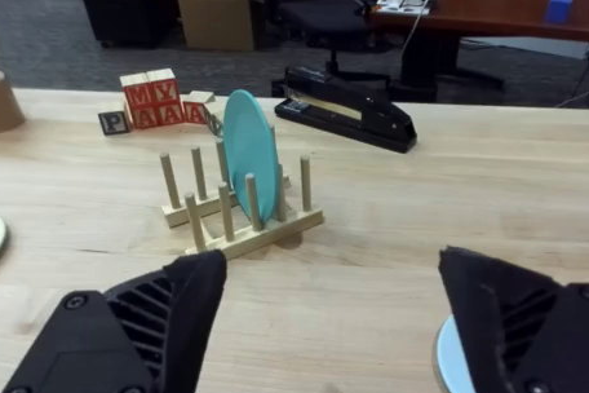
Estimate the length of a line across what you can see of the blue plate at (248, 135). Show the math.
Real span ≈ 11.1 cm
Edges: (240, 89), (262, 222)
Apparent span = √((262 − 240)² + (222 − 89)²) = 135 px
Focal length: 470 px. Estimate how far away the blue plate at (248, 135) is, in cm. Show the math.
Distance from the camera = focal length × real span ÷ apparent span = 470 × 11.1 ÷ 135 = 38.6 cm
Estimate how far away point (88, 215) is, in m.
0.454
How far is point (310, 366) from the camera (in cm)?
32.6
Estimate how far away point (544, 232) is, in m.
0.436
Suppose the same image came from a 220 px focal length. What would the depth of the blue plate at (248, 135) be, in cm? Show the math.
Distance from the camera = focal length × real span ÷ apparent span = 220 × 11.1 ÷ 135 = 18.1 cm
